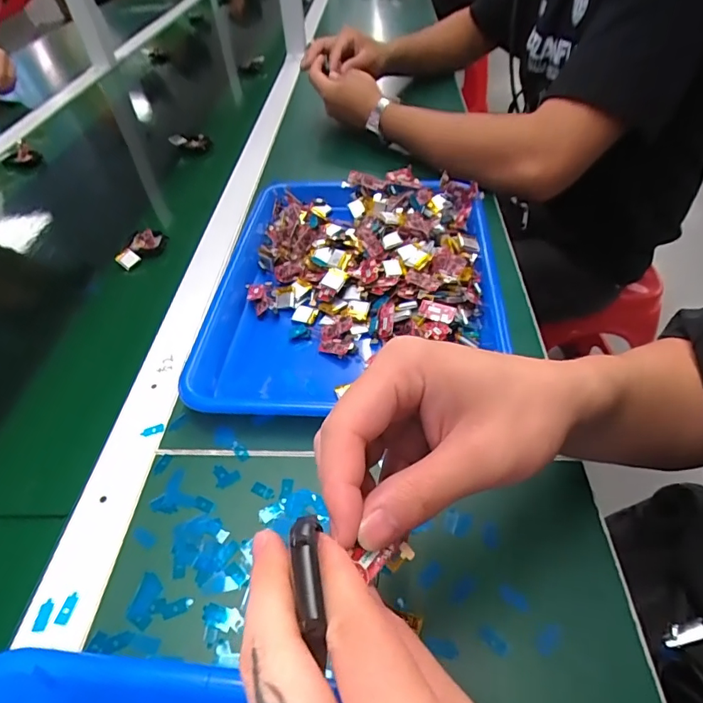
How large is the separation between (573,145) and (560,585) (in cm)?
44.2

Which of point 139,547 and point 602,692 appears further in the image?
point 139,547

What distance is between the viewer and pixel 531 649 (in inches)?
9.77

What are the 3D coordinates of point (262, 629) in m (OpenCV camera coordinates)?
(-0.026, 0.080, 0.135)

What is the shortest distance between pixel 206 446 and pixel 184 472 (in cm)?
2.4

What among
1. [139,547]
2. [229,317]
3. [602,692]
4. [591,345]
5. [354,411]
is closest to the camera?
[354,411]

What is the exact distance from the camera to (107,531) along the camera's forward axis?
0.302 meters

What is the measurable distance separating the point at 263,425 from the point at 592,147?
0.457 meters

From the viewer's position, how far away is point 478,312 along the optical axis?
0.396 metres

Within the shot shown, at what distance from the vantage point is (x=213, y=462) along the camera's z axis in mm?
335

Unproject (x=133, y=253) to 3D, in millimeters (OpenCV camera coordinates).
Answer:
(-235, -105, 508)

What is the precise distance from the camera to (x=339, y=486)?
0.576ft

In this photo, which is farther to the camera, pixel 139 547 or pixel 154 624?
pixel 139 547

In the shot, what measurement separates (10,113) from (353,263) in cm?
96.0

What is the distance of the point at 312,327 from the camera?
410 mm

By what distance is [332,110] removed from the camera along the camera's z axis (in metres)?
0.686

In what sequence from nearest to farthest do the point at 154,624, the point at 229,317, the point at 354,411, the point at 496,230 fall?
the point at 354,411 → the point at 154,624 → the point at 229,317 → the point at 496,230

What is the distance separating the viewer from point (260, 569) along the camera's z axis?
161 millimetres

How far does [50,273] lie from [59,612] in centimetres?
107.8

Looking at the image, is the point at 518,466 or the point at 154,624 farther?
the point at 154,624

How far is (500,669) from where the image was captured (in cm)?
24.4

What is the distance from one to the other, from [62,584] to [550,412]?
292mm

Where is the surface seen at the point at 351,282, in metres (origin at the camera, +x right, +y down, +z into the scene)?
(0.000, -0.064, 0.432)
